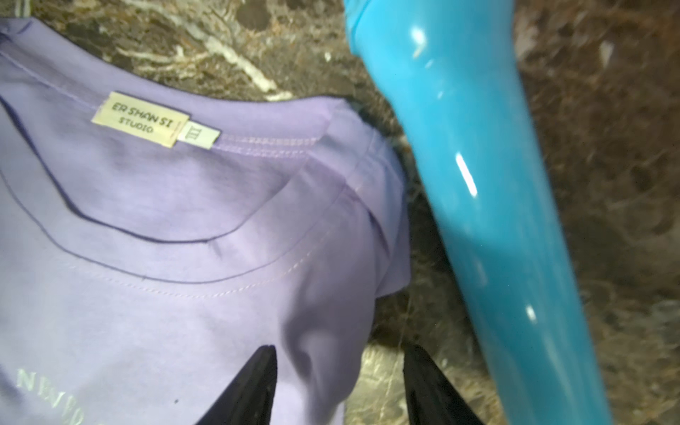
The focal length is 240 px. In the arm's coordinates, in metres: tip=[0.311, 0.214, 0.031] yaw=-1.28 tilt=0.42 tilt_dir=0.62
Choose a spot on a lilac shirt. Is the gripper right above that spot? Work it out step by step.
Lilac shirt: at (182, 255)
Spot straight below the gripper: (340, 342)
Gap right in the image ≈ -0.070 m
Gap up in the image ≈ 0.035 m
Image right, in the arm's axes = (cos(yaw), sin(yaw)) = (cos(-1.28), sin(-1.28)) = (0.287, -0.958)
Image up, in the arm's axes = (-sin(yaw), cos(yaw)) = (0.958, 0.287)
Move = gap right * image right + gap up * image up = -0.070 * (0.287, -0.958) + 0.035 * (0.958, 0.287) = (0.013, 0.077) m
Goal = tip + move = (0.311, 0.214) + (0.013, 0.077) = (0.324, 0.291) m
Length of the move = sqrt(0.013^2 + 0.077^2) = 0.078 m
Lined up (within 0.02 m)? 0.078 >= 0.02, so no
